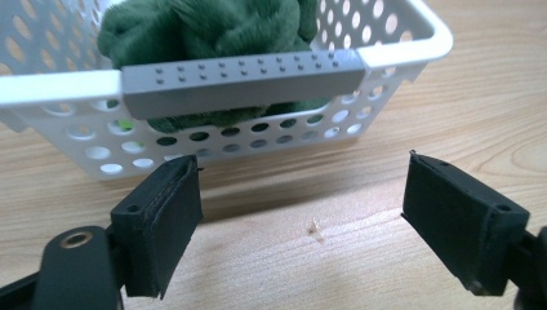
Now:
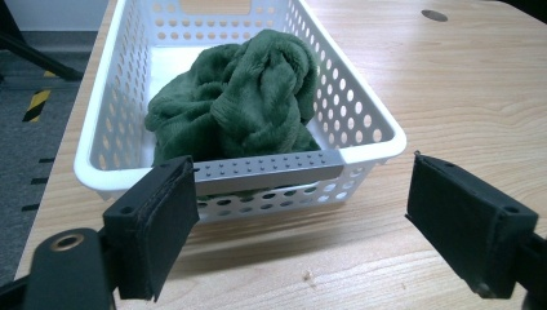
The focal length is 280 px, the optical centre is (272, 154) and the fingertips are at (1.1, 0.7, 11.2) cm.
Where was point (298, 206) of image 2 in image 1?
[299, 143]
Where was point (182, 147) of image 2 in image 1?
[136, 62]
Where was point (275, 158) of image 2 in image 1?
[263, 59]
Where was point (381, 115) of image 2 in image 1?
[413, 9]
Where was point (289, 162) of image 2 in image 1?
[285, 64]
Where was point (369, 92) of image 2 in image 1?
out of view
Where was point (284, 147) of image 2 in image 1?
[277, 51]
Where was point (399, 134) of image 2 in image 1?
[442, 31]
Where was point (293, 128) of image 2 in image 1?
[290, 22]
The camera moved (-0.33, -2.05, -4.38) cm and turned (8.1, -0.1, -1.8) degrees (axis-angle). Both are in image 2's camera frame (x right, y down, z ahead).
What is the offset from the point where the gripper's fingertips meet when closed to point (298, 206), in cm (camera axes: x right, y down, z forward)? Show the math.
In image 1: (299, 143)
Lens distortion: small
Corrected for the turn = (299, 143) rotated by (-8.1, 0.1, 1.8) degrees = (299, 184)
Disparity in y = 184 - 206 = -22 px
Pixels from centre = 184 - 154 = 30 px
Depth = (focal length * move down - pixels from centre * move ahead) / disparity = (280 * (-2.05) - 30 * (-4.38)) / (-22) = (-574 - (-131.4)) / (-22) = -442.6 / (-22) = 20.1 cm
Right of the camera = (x - centre x) * depth / focal length = (298 - 272) * 20.1 / 280 = 1.9 cm
Down from the camera = (y - centre y) * depth / focal length = (206 - 154) * 20.1 / 280 = 3.7 cm
Offset = (right, down, depth) - fingertips = (1.9, 3.7, 20.1) - (1.1, 0.7, 11.2) = (0.8, 3.0, 8.9) cm
Would closing now pinch that exact spot? no
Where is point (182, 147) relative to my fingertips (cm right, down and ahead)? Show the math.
In image 1: (136, 62)
Lens distortion: small
Corrected for the turn = (136, 62) rotated by (-8.1, 0.1, 1.8) degrees = (144, 100)
Disparity in y = 100 - 147 = -47 px
Pixels from centre = 100 - 154 = -54 px
Depth = (focal length * move down - pixels from centre * move ahead) / disparity = (280 * (-2.05) - (-54) * (-4.38)) / (-47) = (-574 - 236.52) / (-47) = -810.52 / (-47) = 17.2 cm
Right of the camera = (x - centre x) * depth / focal length = (182 - 272) * 17.2 / 280 = -5.5 cm
Down from the camera = (y - centre y) * depth / focal length = (147 - 154) * 17.2 / 280 = -0.4 cm
Offset = (right, down, depth) - fingertips = (-5.5, -0.4, 17.2) - (1.1, 0.7, 11.2) = (-6.6, -1.1, 6.0) cm
Would closing now pinch that exact spot? no
